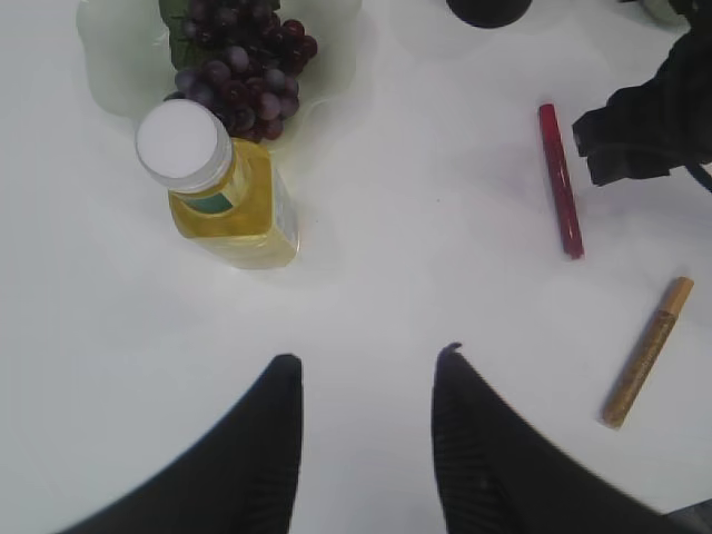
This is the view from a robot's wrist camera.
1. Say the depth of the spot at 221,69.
36 cm, roughly.
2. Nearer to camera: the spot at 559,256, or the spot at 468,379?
The spot at 468,379 is the nearer one.
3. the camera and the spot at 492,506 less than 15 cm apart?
yep
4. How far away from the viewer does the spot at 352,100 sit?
Depth: 47 cm.
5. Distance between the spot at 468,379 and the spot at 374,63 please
Just about 41 cm.
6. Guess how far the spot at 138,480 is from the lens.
Somewhere near 42 cm.
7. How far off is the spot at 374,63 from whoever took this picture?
I'd estimate 47 cm.
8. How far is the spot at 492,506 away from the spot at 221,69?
My estimate is 35 cm.
